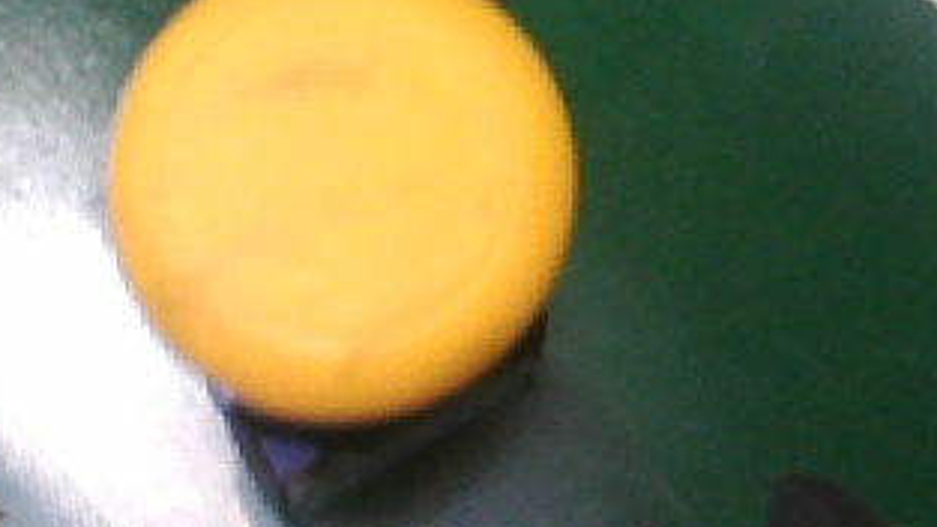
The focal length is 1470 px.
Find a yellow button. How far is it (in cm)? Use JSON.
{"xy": [342, 178], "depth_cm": 12.0}
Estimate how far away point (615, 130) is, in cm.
19.8
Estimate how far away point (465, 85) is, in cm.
12.3
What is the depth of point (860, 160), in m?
0.196
